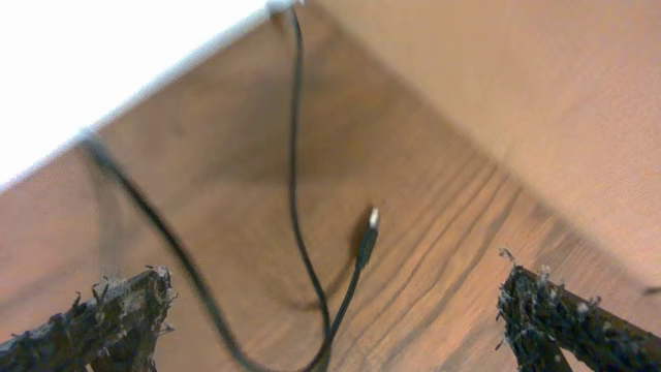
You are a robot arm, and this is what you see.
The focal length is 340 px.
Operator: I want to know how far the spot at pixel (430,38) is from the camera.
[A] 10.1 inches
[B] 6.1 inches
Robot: A
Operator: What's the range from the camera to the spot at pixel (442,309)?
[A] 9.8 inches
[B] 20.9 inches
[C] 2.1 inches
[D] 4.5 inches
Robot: A
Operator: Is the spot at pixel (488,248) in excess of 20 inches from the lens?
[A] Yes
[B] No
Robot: B
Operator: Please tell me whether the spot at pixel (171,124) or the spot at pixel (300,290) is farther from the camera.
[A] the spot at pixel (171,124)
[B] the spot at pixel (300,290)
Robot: A
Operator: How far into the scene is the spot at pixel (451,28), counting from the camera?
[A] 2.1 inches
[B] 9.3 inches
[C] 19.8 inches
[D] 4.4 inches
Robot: B
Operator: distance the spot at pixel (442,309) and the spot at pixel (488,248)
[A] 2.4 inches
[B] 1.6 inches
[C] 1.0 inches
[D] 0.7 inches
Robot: A
